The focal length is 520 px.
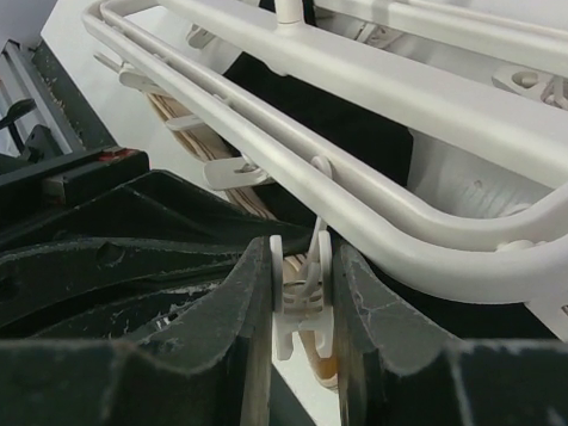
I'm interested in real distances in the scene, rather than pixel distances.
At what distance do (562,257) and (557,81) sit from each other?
0.13 metres

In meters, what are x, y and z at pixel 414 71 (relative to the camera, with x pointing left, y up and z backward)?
(-0.048, 0.052, -0.183)

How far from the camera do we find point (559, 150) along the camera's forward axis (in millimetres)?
138

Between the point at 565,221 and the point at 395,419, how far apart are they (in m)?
0.10

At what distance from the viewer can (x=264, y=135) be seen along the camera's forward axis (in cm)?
17.5

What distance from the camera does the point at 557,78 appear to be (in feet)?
0.70

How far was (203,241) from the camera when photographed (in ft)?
0.67

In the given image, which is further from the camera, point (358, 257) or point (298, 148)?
point (298, 148)

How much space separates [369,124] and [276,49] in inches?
2.85

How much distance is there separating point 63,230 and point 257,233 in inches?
2.84

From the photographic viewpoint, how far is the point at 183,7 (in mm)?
311

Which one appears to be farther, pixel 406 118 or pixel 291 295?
pixel 406 118

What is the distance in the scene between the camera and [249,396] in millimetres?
68

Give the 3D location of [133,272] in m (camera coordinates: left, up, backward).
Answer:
(0.052, -0.020, -0.181)

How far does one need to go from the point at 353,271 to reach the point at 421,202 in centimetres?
3.9

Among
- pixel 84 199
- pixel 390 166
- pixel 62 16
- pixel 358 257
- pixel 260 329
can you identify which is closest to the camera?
pixel 260 329

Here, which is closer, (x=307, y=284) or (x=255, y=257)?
(x=255, y=257)

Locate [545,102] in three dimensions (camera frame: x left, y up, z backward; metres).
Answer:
(-0.116, 0.049, -0.220)

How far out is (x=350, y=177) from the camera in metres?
0.15

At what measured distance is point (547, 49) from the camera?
0.20 meters

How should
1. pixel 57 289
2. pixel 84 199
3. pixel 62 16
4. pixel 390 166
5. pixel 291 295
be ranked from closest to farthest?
pixel 291 295, pixel 57 289, pixel 84 199, pixel 390 166, pixel 62 16

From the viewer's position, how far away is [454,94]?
0.545ft

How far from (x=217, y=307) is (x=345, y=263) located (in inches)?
1.41
